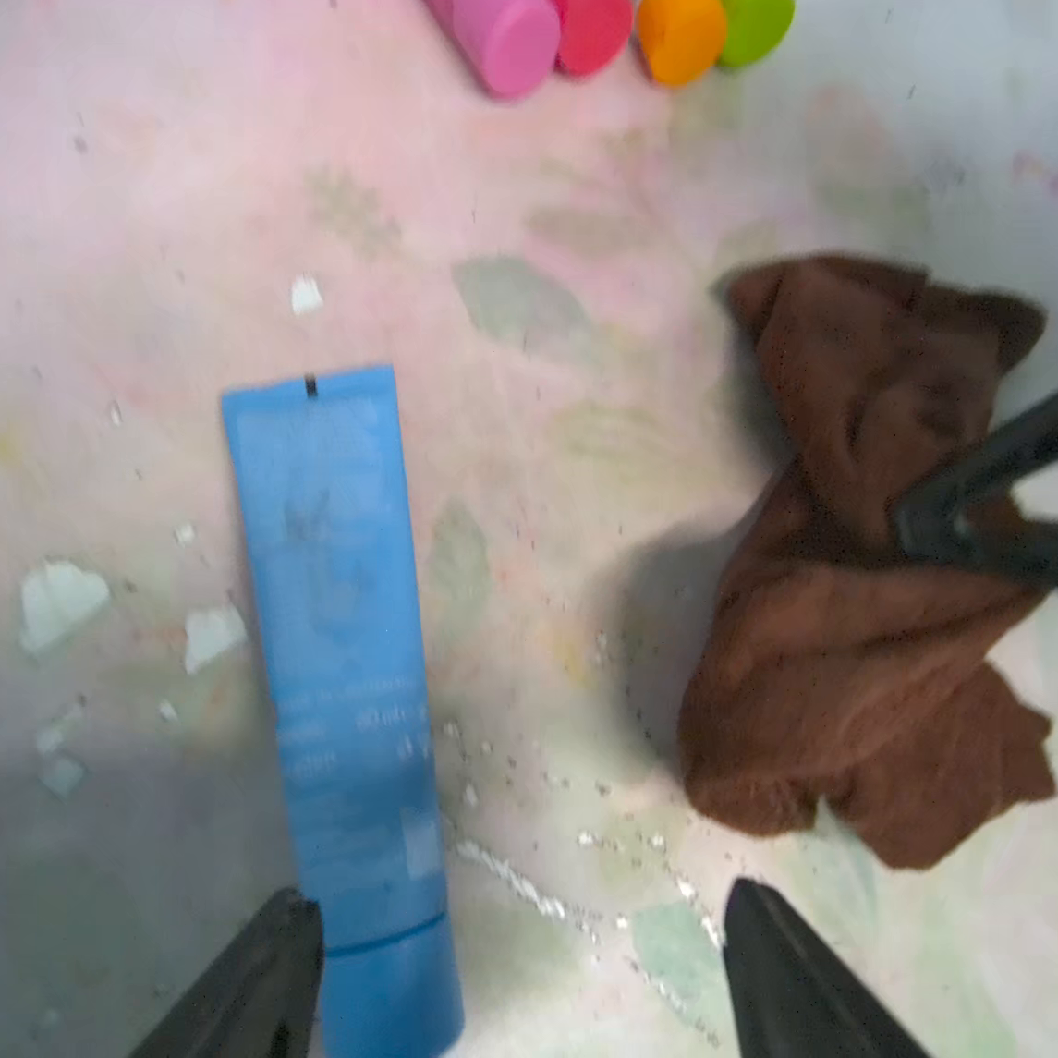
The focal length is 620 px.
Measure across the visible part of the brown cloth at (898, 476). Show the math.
Actual size ≈ 16.0 cm
Edge pixels: (858, 835), (922, 273)
Size in pixels = √((922 − 858)² + (835 − 273)²) = 566 px
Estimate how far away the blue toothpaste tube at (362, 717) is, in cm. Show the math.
Actual size ≈ 3.2 cm
Edge pixels: (276, 730), (426, 708)
Size in pixels = √((426 − 276)² + (730 − 708)²) = 152 px
Depth = focal length × actual size ÷ size in pixels = 620 × 3.2 ÷ 152 = 13.1 cm
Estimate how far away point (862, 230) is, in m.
0.228
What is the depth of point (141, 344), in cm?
16.3
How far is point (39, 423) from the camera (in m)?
0.153
